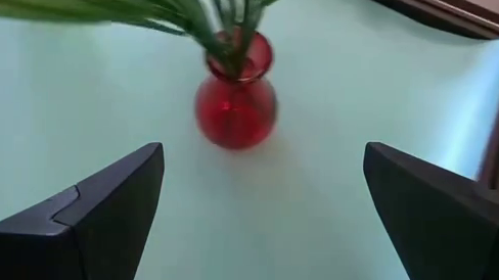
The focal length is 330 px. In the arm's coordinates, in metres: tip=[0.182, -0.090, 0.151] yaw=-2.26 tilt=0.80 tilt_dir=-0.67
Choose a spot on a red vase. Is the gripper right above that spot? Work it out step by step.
Red vase: pixel (234, 106)
Where the gripper would land: (256, 217)
Gap right in the picture ≈ -0.017 m
Gap up in the picture ≈ 0.072 m
Picture right, in the arm's axes = (cos(yaw), sin(yaw)) = (cos(-2.26), sin(-2.26)) = (-0.636, -0.772)
Picture up, in the arm's axes = (-sin(yaw), cos(yaw)) = (0.772, -0.636)
Move = gap right × picture right + gap up × picture up = -0.017 × (-0.636, -0.772) + 0.072 × (0.772, -0.636) = (0.066, -0.033) m
Goal = tip + move = (0.182, -0.090) + (0.066, -0.033) = (0.248, -0.123) m
Distance to move = √(0.066² + (-0.033)²) = 0.074 m
Lined up (within 0.02 m)? 0.074 ≥ 0.02, so no
